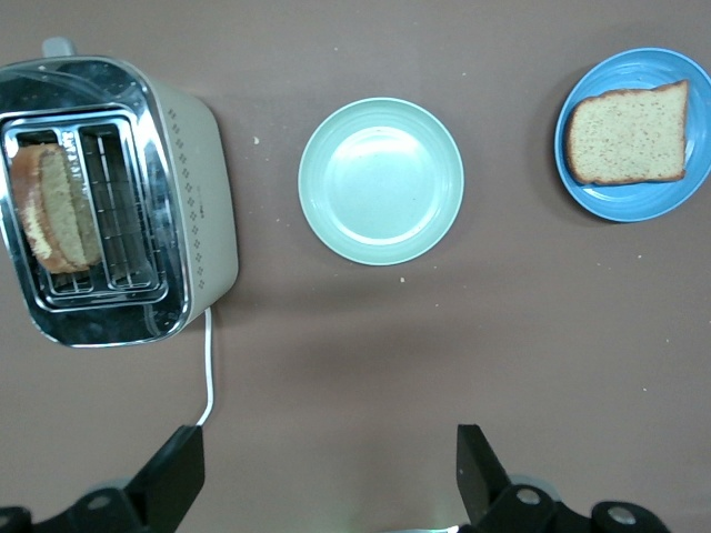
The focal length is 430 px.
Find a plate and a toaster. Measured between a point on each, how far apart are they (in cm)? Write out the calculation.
Plate: pixel (381, 171), depth: about 53.1 cm
Toaster: pixel (139, 139), depth: about 35.6 cm
Difference across the image: about 21.1 cm
Depth difference = 53.1 - 35.6 = 17.5 cm
Total distance = sqrt(difference across the image^2 + depth difference^2) = sqrt(21.1^2 + 17.5^2) = 27.4 cm
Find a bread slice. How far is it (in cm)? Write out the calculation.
Location: (626, 133)
Edge pixels: (566, 138), (684, 130)
Size in pixels = sqrt((684 - 566)^2 + (138 - 130)^2) = 118 px
Physical size: about 13.6 cm
Distance = focal length * physical size / size in pixels = 430 * 13.6 / 118 = 49.6 cm
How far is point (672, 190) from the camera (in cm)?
52.9
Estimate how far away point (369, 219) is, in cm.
54.2
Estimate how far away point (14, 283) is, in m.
0.57
